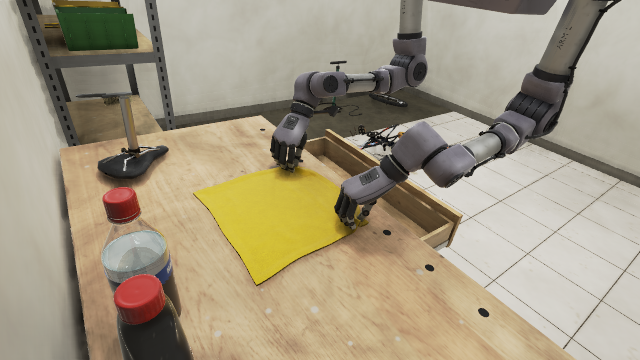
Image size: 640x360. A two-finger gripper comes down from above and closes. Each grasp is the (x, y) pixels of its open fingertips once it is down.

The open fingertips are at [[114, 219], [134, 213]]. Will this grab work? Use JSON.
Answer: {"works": false, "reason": "too_narrow"}

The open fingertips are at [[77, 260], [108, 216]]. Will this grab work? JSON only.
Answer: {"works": false, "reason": "finger_hits_object"}

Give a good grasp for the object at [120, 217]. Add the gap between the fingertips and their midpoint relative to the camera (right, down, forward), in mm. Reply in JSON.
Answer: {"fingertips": [[96, 223], [150, 209]], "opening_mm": 57, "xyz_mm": [-232, 43, 390]}

